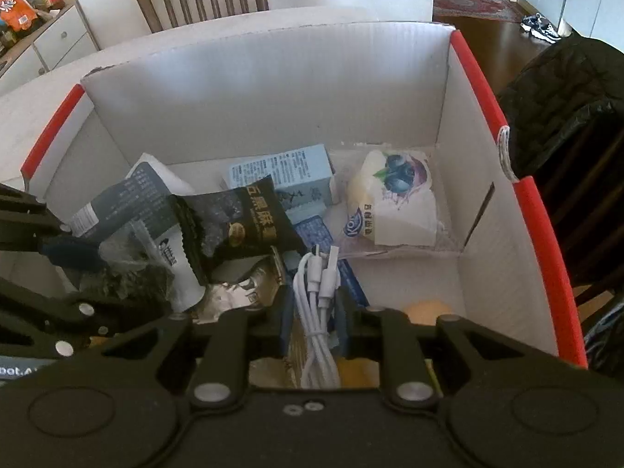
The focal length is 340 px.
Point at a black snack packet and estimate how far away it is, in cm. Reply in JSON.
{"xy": [241, 221], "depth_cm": 18.0}
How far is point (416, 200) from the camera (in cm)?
18.6
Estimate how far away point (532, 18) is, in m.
1.737
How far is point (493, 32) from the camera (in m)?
1.782
